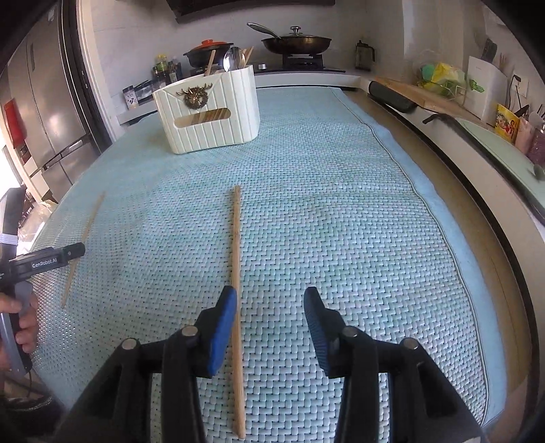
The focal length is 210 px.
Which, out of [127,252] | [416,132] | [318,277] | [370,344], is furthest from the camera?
[416,132]

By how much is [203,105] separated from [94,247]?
251mm

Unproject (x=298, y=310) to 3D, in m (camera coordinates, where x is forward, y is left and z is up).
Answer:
(0.139, -0.020, -0.052)

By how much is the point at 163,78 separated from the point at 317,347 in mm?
1294

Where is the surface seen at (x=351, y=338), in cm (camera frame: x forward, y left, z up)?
(7.0, -3.2, -4.0)

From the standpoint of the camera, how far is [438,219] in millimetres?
174

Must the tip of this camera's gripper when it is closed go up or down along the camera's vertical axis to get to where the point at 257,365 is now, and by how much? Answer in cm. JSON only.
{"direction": "down", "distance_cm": 4.6}

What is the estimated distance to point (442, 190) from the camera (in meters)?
0.206

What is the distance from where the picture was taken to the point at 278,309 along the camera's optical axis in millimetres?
140

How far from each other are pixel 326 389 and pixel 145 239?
0.702 feet

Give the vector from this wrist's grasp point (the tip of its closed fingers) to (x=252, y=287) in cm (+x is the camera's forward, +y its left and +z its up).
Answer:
(2.5, 1.4, -0.2)

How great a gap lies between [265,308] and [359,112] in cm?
47.0

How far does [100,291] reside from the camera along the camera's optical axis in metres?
0.156

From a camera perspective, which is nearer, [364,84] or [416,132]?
[416,132]

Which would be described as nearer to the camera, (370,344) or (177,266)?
(370,344)

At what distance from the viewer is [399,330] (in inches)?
4.56

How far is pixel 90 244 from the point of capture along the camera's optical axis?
0.680 ft

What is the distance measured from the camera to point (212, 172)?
26.0 cm

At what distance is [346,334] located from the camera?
0.237 ft

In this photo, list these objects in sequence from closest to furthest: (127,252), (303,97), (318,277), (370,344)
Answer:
1. (370,344)
2. (318,277)
3. (127,252)
4. (303,97)

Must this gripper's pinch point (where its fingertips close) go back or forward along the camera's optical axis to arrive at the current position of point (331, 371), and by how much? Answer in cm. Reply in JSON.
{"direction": "back", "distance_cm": 6.7}

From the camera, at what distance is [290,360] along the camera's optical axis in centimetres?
11.6

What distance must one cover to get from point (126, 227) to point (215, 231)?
0.414 ft

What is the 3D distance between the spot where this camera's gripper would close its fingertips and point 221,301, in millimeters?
40

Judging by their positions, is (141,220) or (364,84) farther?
(364,84)

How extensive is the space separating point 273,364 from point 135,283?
14.2 centimetres

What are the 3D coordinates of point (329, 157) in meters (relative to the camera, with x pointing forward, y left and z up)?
(0.263, -0.082, 0.106)
